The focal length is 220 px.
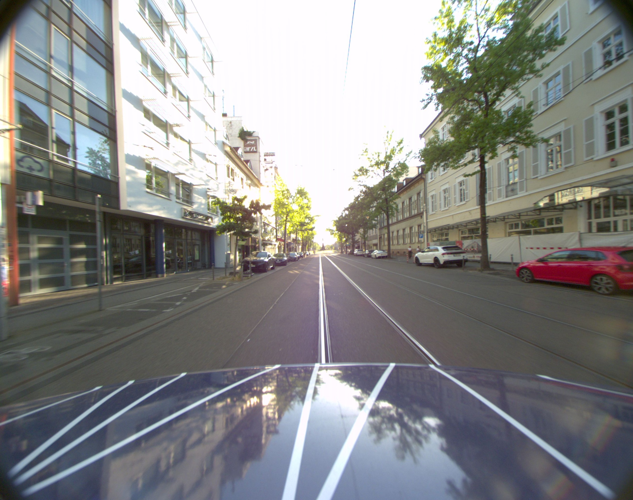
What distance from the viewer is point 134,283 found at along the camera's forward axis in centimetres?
1198

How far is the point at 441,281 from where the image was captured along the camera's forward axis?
10.5 meters

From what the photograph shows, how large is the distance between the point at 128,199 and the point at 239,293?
282 inches

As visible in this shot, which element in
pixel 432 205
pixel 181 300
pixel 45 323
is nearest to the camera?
pixel 45 323

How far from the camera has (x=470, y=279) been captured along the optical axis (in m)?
11.1

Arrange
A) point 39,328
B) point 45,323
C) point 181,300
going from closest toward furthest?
point 39,328 → point 45,323 → point 181,300

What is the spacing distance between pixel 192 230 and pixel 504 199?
2435 centimetres

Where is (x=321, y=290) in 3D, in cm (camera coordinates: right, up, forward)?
(15, -159, 921)

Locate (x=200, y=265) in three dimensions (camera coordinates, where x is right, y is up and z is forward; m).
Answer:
(-11.15, -1.27, 21.13)

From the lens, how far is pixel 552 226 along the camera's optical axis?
13472mm

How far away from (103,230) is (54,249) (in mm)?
2104

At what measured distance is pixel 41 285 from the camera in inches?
331

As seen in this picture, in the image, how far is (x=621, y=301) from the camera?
6.52 m

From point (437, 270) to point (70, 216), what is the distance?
20802 mm

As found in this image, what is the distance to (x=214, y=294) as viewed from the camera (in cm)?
932

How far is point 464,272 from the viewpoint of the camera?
1403 cm

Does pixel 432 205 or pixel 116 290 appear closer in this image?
pixel 116 290

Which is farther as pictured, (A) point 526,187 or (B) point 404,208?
(B) point 404,208

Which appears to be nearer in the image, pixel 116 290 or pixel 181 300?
pixel 181 300

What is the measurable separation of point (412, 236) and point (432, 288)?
2757 cm

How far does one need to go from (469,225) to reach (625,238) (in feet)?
37.4

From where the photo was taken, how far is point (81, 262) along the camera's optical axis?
9.85 meters

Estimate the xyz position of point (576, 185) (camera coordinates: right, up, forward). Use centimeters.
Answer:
(1400, 359, 1200)
